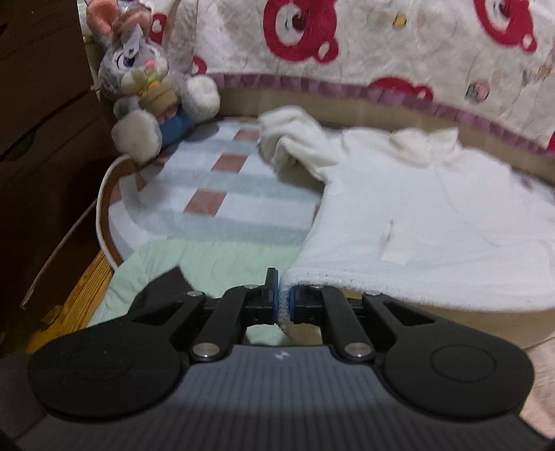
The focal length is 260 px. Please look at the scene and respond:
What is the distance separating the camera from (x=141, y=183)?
19.98 inches

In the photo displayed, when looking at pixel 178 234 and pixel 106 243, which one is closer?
pixel 106 243

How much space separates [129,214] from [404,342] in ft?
1.604

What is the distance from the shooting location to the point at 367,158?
0.553 meters

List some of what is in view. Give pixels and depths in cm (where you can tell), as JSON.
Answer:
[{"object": "dark wooden cabinet", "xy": [35, 138]}, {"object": "pale green blanket", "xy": [194, 264], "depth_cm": 35.9}, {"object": "fluffy white long-sleeved sweater", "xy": [434, 214]}, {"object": "grey plush rabbit", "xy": [148, 90], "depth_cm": 48.1}, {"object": "checked sheet", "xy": [214, 187], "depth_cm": 51.7}]

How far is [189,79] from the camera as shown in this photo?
56.0 cm

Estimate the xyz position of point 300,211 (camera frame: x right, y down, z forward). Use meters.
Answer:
(0.036, -0.005, 0.467)

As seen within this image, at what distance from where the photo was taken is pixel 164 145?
24.20 inches

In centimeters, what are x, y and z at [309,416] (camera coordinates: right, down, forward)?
(0.6, 4.1, 4.1)

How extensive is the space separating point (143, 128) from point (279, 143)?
29.4 cm

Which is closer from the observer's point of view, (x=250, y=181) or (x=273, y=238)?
(x=273, y=238)

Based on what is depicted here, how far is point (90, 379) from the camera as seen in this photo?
41 millimetres

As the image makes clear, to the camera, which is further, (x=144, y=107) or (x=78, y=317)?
(x=144, y=107)

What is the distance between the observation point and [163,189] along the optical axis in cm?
51.6

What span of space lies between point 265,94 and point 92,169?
0.513 metres

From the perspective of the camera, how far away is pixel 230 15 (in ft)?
1.758

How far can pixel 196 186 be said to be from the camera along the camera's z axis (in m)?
0.523

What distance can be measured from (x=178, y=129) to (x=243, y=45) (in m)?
0.290
